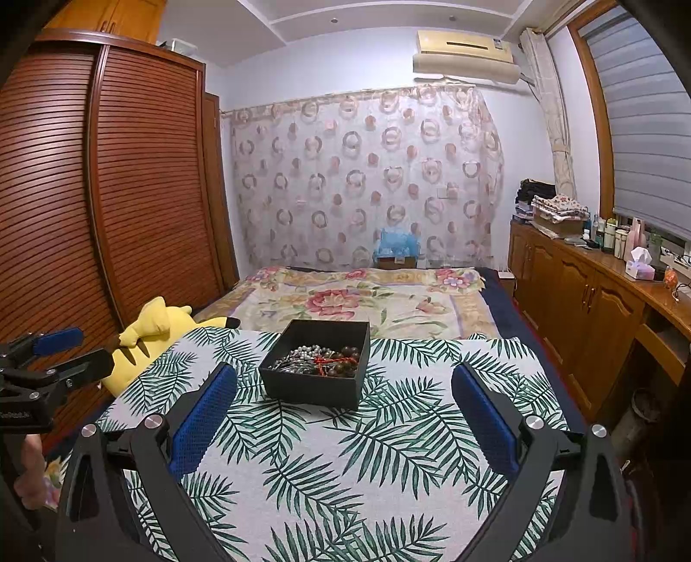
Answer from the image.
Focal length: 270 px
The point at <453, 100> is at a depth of 62 in.
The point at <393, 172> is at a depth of 77 in.
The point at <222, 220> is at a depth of 85 in.
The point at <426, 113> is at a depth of 66 in.
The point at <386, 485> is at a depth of 8 in.
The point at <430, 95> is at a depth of 64 in.
